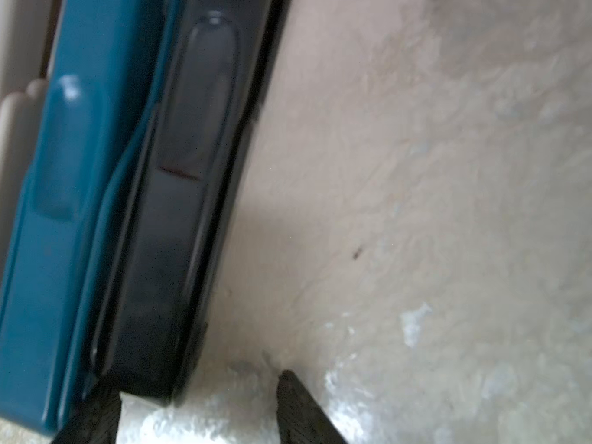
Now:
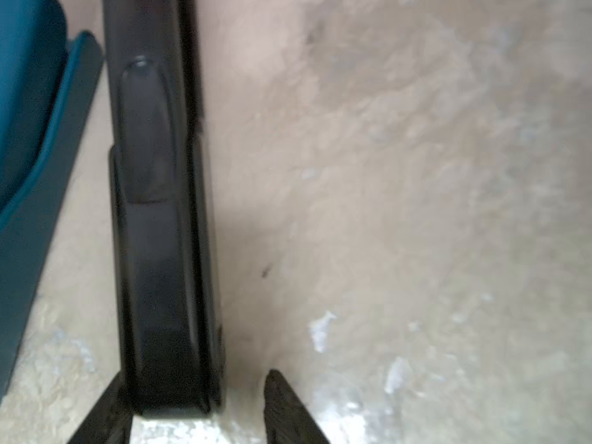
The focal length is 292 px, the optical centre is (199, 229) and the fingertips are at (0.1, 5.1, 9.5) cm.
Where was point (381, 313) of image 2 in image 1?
[486, 311]
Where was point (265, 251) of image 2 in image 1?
[359, 230]
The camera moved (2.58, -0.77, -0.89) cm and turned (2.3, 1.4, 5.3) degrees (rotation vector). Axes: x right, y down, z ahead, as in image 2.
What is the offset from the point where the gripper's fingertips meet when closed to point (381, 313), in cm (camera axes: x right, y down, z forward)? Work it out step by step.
Same point in image 1: (486, 311)
Lens distortion: small
Corrected for the turn = (486, 311) rotated by (-2.3, -1.4, -5.3) degrees = (482, 295)
Shift in x = 482 - 381 = 101 px
Pixels from centre = 482 - 199 = 283 px
Depth = (focal length · move right - pixels from centre · move ahead) / shift = (292 · 2.58 - 283 · (-0.89)) / 101 = (753.36 - (-251.87)) / 101 = 1005.23 / 101 = 10.0 cm
Right of the camera ≈ 6.3 cm
Down from the camera ≈ 2.6 cm
Offset = (right, down, depth) - fingertips = (6.3, 2.6, 10.0) - (0.1, 5.1, 9.5) = (6.2, -2.5, 0.5) cm
If I closed now, would that point be between the fingertips? no
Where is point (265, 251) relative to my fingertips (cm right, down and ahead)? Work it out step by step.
Same point in image 1: (359, 230)
Lens distortion: small
Corrected for the turn = (359, 230) rotated by (-2.3, -1.4, -5.3) degrees = (350, 227)
Shift in x = 350 - 265 = 85 px
Pixels from centre = 350 - 199 = 151 px
Depth = (focal length · move right - pixels from centre · move ahead) / shift = (292 · 2.58 - 151 · (-0.89)) / 85 = (753.36 - (-134.39)) / 85 = 887.75 / 85 = 10.4 cm
Right of the camera = (x - centre x) · depth / focal length = (265 - 199) · 10.4 / 292 = 2.4 cm
Down from the camera = (y - centre y) · depth / focal length = (251 - 229) · 10.4 / 292 = 0.8 cm
Offset = (right, down, depth) - fingertips = (2.4, 0.8, 10.4) - (0.1, 5.1, 9.5) = (2.3, -4.3, 0.9) cm
If I closed now, would that point be between the fingertips? no
